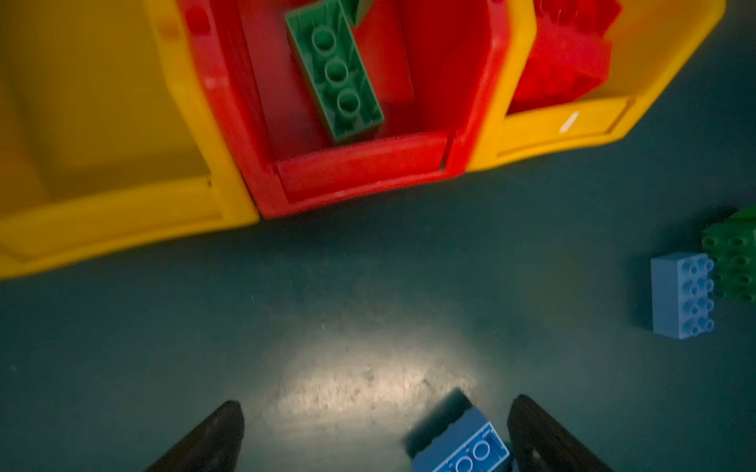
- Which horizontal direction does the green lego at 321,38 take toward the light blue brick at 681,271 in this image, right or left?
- right
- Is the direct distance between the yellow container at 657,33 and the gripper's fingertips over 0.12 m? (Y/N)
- Y
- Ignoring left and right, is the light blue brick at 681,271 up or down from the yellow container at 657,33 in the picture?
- down
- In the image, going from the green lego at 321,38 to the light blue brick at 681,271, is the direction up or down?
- down
